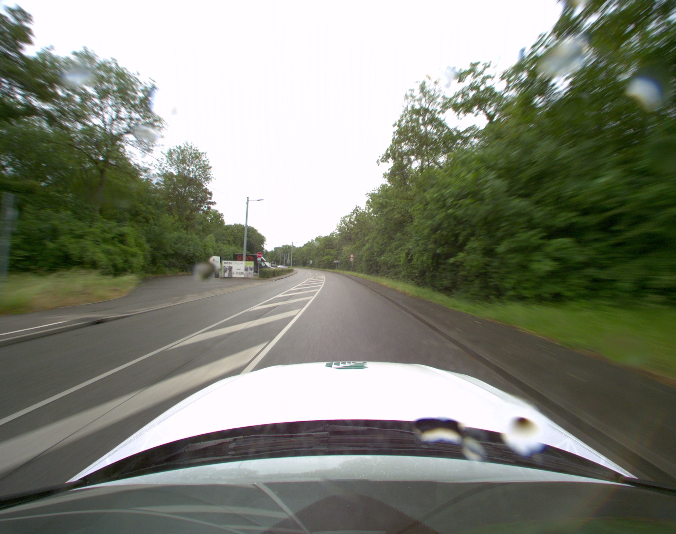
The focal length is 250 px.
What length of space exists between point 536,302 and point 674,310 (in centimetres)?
310

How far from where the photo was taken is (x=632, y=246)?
6074 mm

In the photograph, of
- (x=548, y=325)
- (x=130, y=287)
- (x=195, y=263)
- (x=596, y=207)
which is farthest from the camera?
(x=195, y=263)

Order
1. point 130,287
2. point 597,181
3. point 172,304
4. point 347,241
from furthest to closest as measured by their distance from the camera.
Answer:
point 347,241
point 130,287
point 172,304
point 597,181

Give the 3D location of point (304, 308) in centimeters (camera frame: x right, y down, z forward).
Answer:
(-142, 158, 946)

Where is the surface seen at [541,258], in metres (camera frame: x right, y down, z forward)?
(5.18, -0.19, 6.60)

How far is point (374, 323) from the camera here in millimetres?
6762

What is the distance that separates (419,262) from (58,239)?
23317 mm

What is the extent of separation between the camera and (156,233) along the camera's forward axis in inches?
1147

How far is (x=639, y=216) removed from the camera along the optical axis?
6.06 metres

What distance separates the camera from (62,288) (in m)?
9.94

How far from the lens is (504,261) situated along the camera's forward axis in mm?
7041

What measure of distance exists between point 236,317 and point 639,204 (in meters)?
10.9

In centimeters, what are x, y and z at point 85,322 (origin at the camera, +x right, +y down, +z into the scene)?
(-680, 149, 669)

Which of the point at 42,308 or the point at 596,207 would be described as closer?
the point at 596,207

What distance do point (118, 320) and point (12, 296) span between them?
364 centimetres

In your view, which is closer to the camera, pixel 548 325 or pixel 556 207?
pixel 548 325

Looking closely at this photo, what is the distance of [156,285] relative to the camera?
18297 mm

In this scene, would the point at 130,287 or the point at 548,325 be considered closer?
the point at 548,325

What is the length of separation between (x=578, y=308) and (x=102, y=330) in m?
11.4

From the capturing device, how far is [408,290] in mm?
13702

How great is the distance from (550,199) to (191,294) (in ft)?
52.8

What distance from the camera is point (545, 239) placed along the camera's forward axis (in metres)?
7.45
